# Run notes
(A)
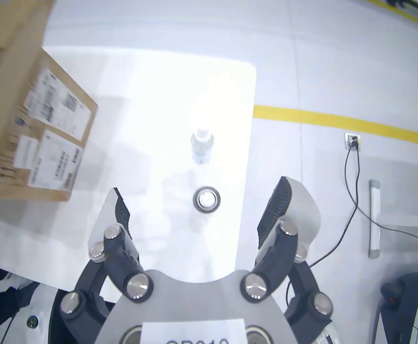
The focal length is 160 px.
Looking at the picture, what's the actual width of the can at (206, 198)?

Approx. 5.7 centimeters

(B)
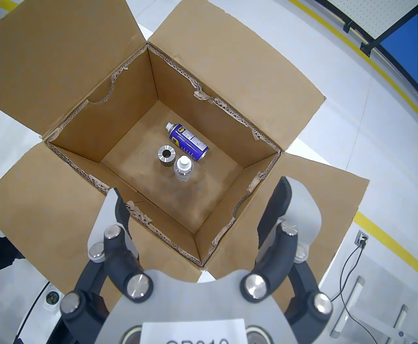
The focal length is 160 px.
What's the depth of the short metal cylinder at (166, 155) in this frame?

Approx. 36.1 centimeters

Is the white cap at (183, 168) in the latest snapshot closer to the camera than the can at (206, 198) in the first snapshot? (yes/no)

Yes

